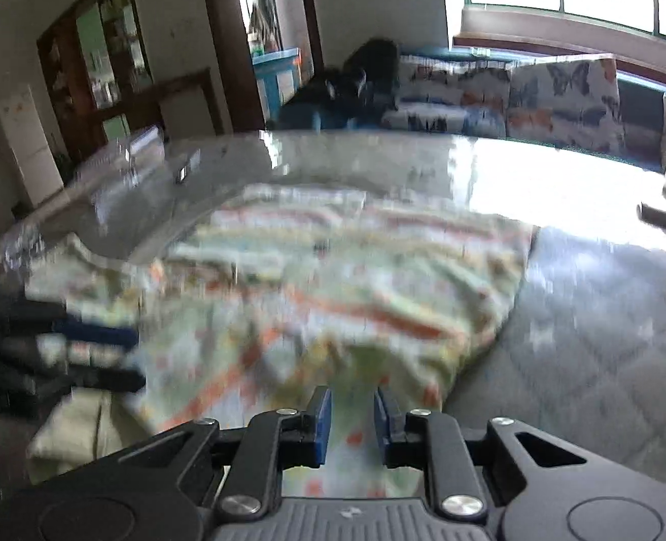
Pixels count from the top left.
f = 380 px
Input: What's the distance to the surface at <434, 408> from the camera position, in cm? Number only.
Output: 17.2
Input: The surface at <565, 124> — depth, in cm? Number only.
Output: 140.8
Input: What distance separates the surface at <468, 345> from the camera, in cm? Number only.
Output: 20.1
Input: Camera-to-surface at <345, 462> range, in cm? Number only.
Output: 16.2
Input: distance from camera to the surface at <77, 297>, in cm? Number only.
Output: 32.5
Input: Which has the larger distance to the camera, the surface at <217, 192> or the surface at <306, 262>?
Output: surface at <217, 192>
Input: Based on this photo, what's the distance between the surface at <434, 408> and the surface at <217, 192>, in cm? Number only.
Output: 41.0
